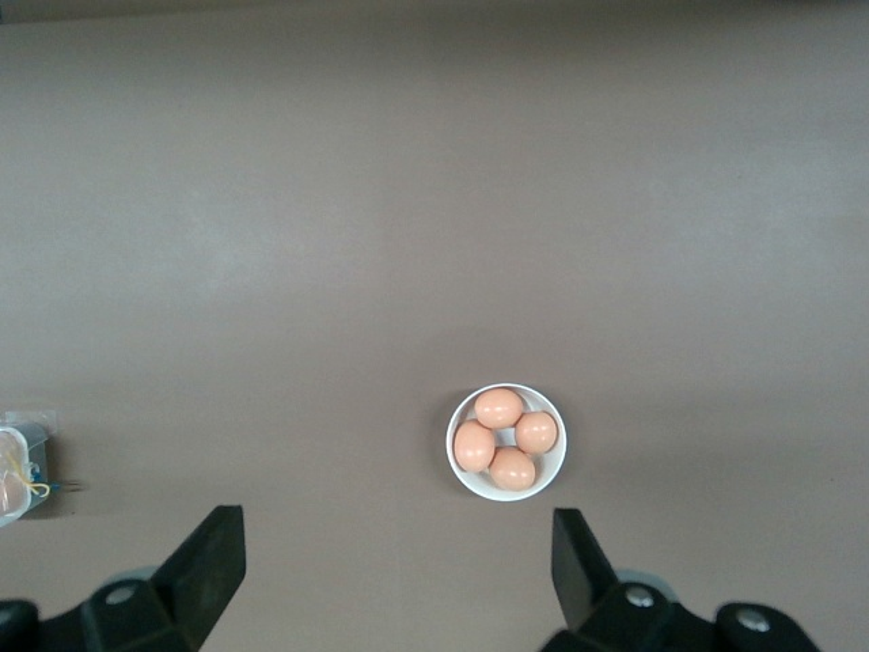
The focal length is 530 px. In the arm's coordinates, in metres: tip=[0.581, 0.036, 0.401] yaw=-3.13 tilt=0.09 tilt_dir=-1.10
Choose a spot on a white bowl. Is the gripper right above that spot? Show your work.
White bowl: pixel (547, 462)
Going straight down, the gripper lands at: (440, 371)
Offset right in the image ≈ 0.109 m
Offset up in the image ≈ -0.089 m
Image right, in the arm's axes = (cos(yaw), sin(yaw)) = (cos(-3.13), sin(-3.13)) = (-1.000, -0.012)
Image up, in the arm's axes = (-sin(yaw), cos(yaw)) = (0.012, -1.000)
Move = offset right * image right + offset up * image up = 0.109 * (-1.000, -0.012) + (-0.089) * (0.012, -1.000) = (-0.110, 0.088) m
Goal = tip + move = (0.581, 0.036) + (-0.110, 0.088) = (0.471, 0.124) m
Length of the move = sqrt((-0.110)^2 + 0.088^2) = 0.141 m
Lined up (within 0.02 m)? 0.141 >= 0.02, so no
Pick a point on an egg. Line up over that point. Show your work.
Egg: pixel (496, 406)
Going straight down, the gripper lands at: (440, 371)
Offset right in the image ≈ 0.056 m
Offset up in the image ≈ -0.030 m
Image right, in the arm's axes = (cos(yaw), sin(yaw)) = (cos(-3.13), sin(-3.13)) = (-1.000, -0.012)
Image up, in the arm's axes = (-sin(yaw), cos(yaw)) = (0.012, -1.000)
Move = offset right * image right + offset up * image up = 0.056 * (-1.000, -0.012) + (-0.030) * (0.012, -1.000) = (-0.056, 0.029) m
Goal = tip + move = (0.581, 0.036) + (-0.056, 0.029) = (0.525, 0.065) m
Length of the move = sqrt((-0.056)^2 + 0.029^2) = 0.063 m
Lined up before the move (within 0.02 m)? 0.063 >= 0.02, so no
